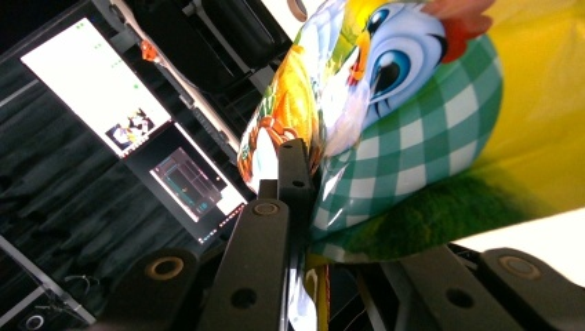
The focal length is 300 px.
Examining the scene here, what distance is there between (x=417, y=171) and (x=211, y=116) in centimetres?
138.4

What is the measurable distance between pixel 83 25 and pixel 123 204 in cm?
111.3

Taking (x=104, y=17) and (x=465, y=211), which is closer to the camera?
(x=465, y=211)

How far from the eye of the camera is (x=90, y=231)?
6.451 feet

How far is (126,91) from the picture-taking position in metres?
1.61

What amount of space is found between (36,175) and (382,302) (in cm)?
245.6

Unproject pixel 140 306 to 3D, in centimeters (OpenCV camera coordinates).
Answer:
(-2.6, 2.4, 5.1)

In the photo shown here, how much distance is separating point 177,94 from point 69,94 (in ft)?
1.96

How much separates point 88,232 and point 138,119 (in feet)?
3.00

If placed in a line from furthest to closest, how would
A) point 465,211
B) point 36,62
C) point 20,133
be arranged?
1. point 20,133
2. point 36,62
3. point 465,211

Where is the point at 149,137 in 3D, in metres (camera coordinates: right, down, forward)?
(-0.795, -0.158, 1.664)

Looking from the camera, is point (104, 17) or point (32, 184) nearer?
point (104, 17)

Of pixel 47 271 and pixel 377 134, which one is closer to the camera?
pixel 377 134

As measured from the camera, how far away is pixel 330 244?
73mm

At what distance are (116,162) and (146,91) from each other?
2.186 feet

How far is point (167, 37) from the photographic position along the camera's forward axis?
3.529ft

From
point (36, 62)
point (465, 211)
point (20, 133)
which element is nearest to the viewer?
point (465, 211)

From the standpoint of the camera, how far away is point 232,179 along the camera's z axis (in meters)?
1.80

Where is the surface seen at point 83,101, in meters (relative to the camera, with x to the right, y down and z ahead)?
(-1.093, -0.336, 1.555)

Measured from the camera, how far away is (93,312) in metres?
1.91

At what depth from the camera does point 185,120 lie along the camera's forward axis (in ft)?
6.54

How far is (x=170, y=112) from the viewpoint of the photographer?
5.576 ft

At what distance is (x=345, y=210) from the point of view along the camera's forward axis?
0.07 metres
